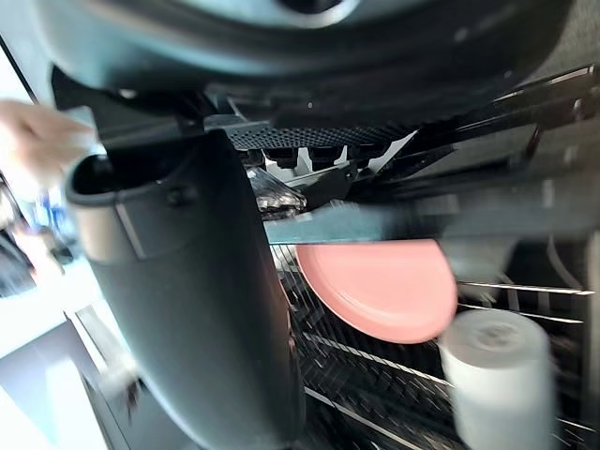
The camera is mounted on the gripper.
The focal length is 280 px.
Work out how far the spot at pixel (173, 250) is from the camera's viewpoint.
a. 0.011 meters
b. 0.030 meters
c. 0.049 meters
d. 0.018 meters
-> c
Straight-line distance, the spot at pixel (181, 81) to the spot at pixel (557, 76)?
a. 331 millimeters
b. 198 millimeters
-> b
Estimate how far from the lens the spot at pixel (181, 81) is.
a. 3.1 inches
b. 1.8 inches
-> b
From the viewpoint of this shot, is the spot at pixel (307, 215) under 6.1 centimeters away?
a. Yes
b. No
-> b
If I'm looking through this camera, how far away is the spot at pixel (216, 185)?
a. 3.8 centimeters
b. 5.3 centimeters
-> b
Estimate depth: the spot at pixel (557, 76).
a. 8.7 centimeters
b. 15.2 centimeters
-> b
